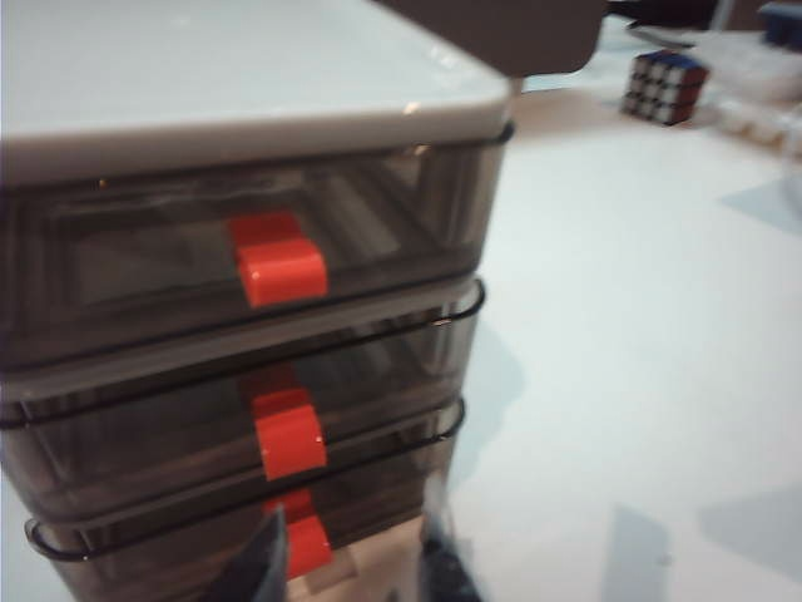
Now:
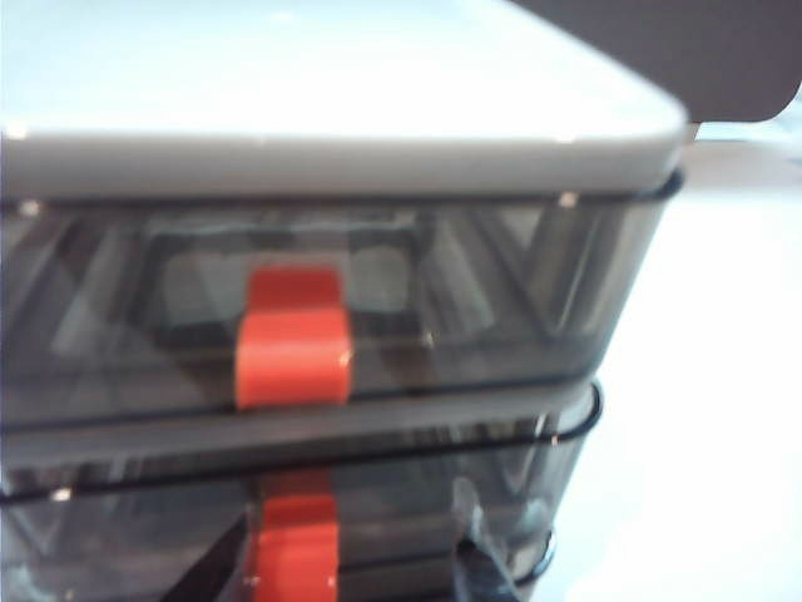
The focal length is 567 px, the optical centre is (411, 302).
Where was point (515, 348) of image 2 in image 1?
[421, 258]
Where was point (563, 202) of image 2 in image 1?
[441, 152]
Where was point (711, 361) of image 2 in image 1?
[555, 274]
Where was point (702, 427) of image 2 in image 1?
[554, 323]
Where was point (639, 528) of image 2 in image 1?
[518, 403]
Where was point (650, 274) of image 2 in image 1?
[501, 212]
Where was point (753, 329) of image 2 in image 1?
[583, 245]
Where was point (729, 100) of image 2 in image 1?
[545, 55]
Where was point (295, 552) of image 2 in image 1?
[286, 430]
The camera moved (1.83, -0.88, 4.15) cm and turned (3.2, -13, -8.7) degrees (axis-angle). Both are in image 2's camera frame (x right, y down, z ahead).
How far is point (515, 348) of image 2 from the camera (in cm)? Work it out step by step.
Same point in image 1: (421, 258)
Lens distortion: small
Without the rotation = (421, 258) rotated by (-3.2, 13, 8.7) degrees = (556, 301)
Shift in y = 301 − 348 = -47 px
Pixels from centre = 301 − 302 = -1 px
Depth = (focal length × move down − pixels from centre × move ahead) ÷ shift = (567 × (-0.88) − (-1) × 4.15) ÷ (-47) = (-498.96 − (-4.15)) ÷ (-47) = -494.81 ÷ (-47) = 10.5 cm
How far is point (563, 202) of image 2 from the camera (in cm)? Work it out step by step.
Same point in image 1: (441, 152)
Lens distortion: small
Without the rotation = (441, 152) rotated by (-3.2, 13, 8.7) degrees = (593, 196)
Shift in x = 593 − 563 = 30 px
Pixels from centre = 593 − 411 = 182 px
Depth = (focal length × move right − pixels from centre × move ahead) ÷ shift = (567 × 1.83 − 182 × 4.15) ÷ 30 = (1037.61 − 755.3) ÷ 30 = 282.31 ÷ 30 = 9.4 cm
